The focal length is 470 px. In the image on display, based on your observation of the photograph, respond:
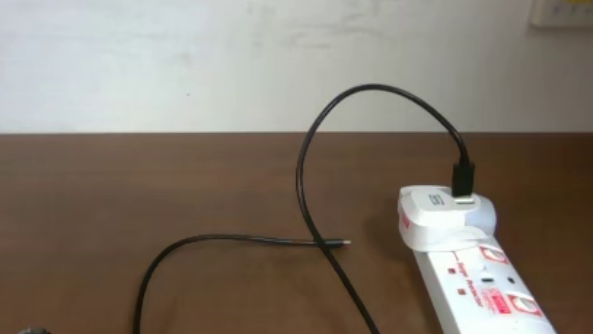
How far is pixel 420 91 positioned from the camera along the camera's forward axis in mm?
619

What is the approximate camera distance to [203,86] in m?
0.601

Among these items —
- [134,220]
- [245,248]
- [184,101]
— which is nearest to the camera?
[245,248]

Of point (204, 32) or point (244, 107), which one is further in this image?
point (244, 107)

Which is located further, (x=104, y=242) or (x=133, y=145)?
(x=133, y=145)

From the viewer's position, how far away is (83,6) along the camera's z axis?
21.60 inches

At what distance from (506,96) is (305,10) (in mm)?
288

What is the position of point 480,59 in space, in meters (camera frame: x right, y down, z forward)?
(0.231, -0.135, 0.604)

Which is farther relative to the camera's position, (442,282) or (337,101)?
(337,101)

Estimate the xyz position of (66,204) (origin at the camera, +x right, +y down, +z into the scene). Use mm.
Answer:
(-230, 38, 466)

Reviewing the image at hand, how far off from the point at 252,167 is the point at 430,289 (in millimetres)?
260

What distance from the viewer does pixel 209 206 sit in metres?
0.468

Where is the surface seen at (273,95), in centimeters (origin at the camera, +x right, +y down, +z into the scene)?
(-3.0, -9.1, 61.2)

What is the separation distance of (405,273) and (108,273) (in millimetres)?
241

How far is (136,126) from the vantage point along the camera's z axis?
62.2 centimetres

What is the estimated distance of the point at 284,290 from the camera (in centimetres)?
36.2

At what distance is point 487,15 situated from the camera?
1.899 ft

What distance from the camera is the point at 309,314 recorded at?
1.117 feet

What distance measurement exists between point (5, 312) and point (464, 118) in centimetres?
56.0

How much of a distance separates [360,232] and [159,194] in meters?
0.210

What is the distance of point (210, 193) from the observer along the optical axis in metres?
0.492

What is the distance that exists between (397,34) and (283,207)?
0.269 meters

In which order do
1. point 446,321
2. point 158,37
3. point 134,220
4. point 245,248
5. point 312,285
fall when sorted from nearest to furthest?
point 446,321, point 312,285, point 245,248, point 134,220, point 158,37
